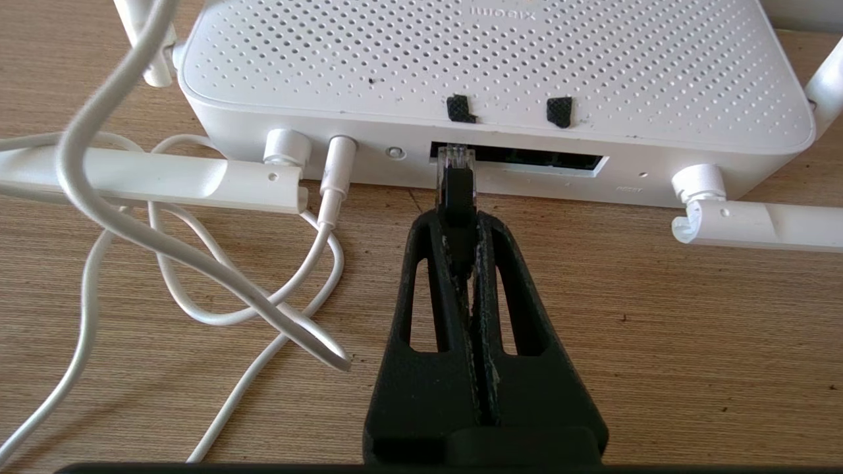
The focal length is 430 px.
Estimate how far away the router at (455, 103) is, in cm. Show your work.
Real span: about 19.5 cm
Endpoints: (190, 103), (808, 103)
Apparent span = 808 - 190 = 618 px
Depth = focal length * real span / apparent span = 430 * 19.5 / 618 = 13.6 cm
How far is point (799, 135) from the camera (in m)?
0.13
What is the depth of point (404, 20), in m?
0.14
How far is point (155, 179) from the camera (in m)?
0.12
